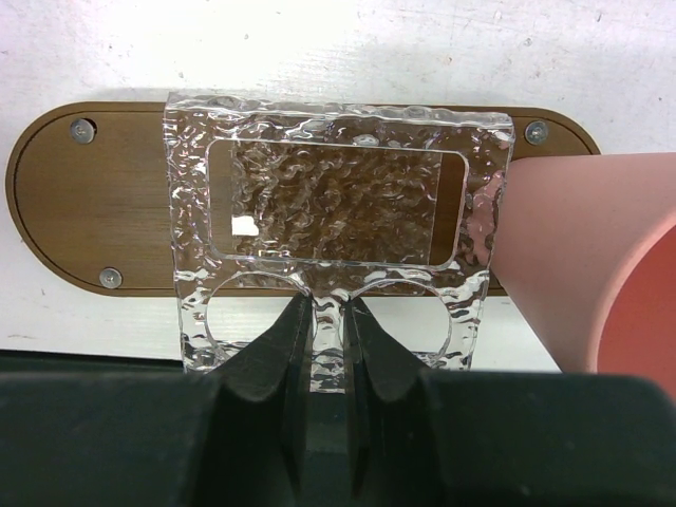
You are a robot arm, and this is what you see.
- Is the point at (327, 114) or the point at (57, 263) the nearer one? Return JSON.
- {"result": "point at (327, 114)"}
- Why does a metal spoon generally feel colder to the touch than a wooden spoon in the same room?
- Metal conducts heat away from the skin more rapidly than wood does.
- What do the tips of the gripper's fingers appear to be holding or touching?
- A clear, transparent plastic-like item
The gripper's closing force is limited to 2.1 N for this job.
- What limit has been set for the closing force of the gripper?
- The closing force is limited to 2.1 N.
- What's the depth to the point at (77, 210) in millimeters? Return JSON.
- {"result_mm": 212}
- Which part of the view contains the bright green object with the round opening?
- That object is pink, at the right
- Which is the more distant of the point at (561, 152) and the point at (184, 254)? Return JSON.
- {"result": "point at (561, 152)"}
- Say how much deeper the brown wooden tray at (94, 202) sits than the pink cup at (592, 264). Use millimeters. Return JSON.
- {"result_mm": 111}
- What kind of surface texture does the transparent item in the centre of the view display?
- A rippled, uneven texture
